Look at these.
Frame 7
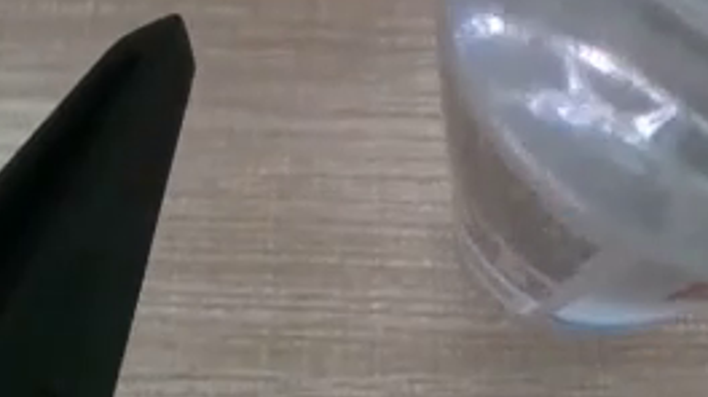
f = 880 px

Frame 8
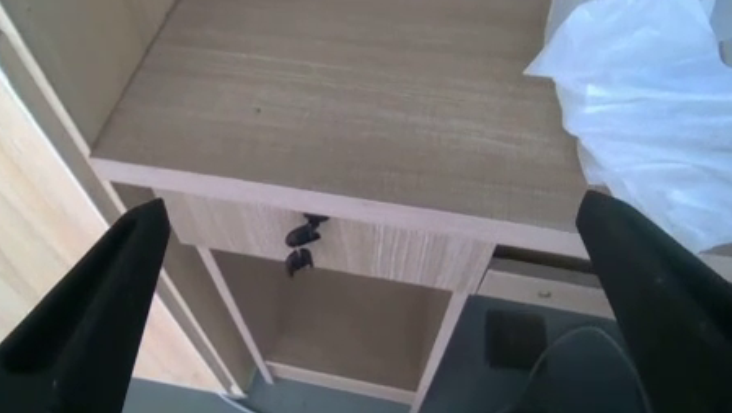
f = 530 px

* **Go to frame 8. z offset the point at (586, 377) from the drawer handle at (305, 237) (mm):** 624
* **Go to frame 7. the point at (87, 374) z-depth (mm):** 92
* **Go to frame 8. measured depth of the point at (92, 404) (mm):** 84
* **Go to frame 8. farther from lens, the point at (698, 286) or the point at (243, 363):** point at (243, 363)
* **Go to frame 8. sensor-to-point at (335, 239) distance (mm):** 469
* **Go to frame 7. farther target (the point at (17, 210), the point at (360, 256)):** point at (360, 256)
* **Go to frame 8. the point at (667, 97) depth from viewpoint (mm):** 328
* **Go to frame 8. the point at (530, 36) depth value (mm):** 497
